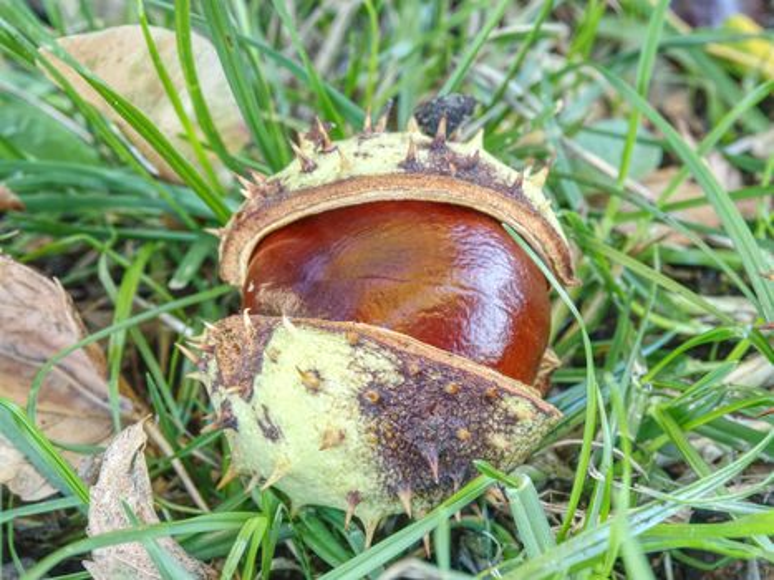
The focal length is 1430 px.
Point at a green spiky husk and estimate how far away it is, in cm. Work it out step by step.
Location: (363, 413)
Opposite edges: (204, 380), (536, 443)
Size in pixels = sqrt((536 - 204)^2 + (443 - 380)^2) = 338 px
Real size: about 4.2 cm
Depth = focal length * real size / size in pixels = 1430 * 4.2 / 338 = 17.8 cm
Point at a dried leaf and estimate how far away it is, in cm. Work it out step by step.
Location: (149, 91)
Opposite edges: (63, 37), (246, 143)
Size in pixels = sqrt((246 - 63)^2 + (143 - 37)^2) = 211 px
Real size: about 3.4 cm
Depth = focal length * real size / size in pixels = 1430 * 3.4 / 211 = 23.0 cm
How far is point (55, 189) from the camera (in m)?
0.245
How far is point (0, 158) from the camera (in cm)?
23.7
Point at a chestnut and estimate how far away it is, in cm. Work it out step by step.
Location: (385, 322)
Opposite edges: (315, 504), (454, 143)
Size in pixels = sqrt((454 - 315)^2 + (504 - 143)^2) = 387 px
Real size: about 5.0 cm
Depth = focal length * real size / size in pixels = 1430 * 5.0 / 387 = 18.5 cm
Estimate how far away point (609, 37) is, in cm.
28.9
